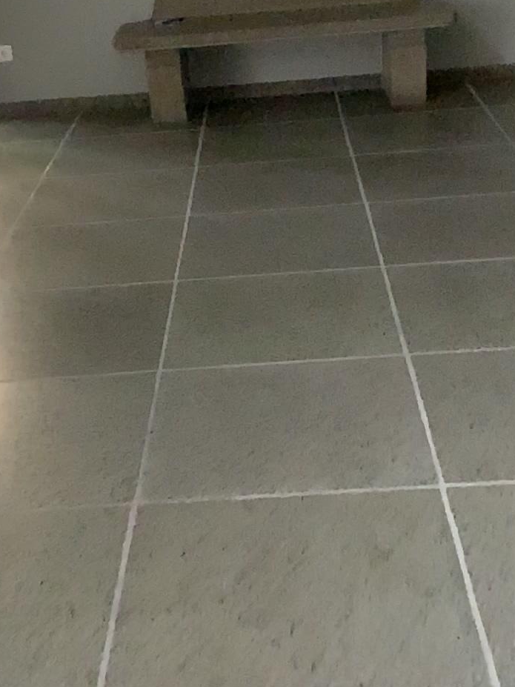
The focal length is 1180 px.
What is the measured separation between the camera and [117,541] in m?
2.55

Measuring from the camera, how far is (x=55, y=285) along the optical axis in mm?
3949

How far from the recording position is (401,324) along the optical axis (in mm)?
3466

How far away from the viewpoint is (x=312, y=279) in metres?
3.84

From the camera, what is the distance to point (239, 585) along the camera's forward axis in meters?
2.38

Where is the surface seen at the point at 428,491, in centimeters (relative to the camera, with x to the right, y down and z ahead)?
(38, 32, 264)

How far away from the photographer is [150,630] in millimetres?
2267

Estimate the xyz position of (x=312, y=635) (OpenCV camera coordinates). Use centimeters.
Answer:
(10, 53, 222)

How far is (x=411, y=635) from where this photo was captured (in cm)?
220

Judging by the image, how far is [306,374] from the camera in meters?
3.22

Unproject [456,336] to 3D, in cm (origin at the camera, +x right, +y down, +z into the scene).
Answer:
(56, -2, 337)

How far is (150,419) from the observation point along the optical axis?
3042mm
